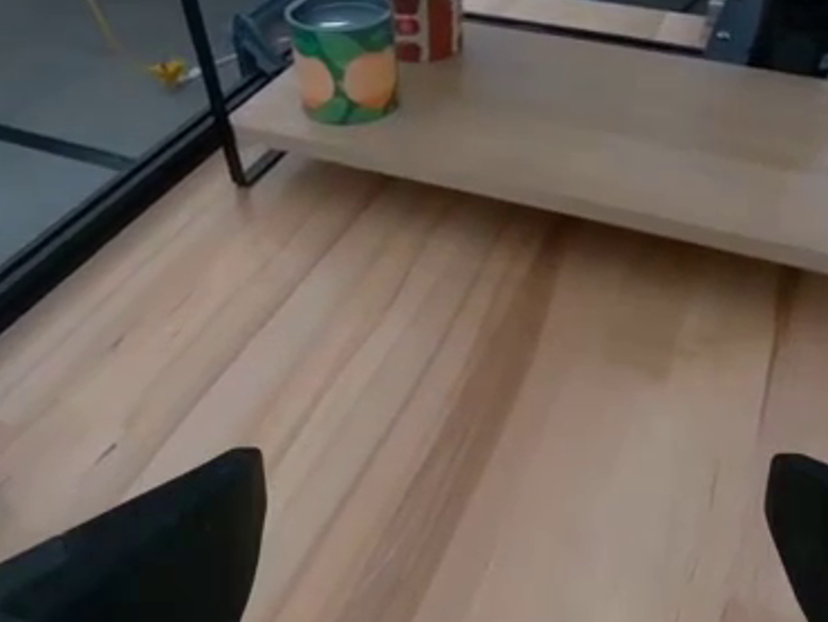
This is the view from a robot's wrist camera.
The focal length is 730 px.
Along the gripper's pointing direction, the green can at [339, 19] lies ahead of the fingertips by 38.1 cm.
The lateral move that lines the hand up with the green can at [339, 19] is 8.8 cm left.
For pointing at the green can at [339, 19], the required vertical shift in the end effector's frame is up.
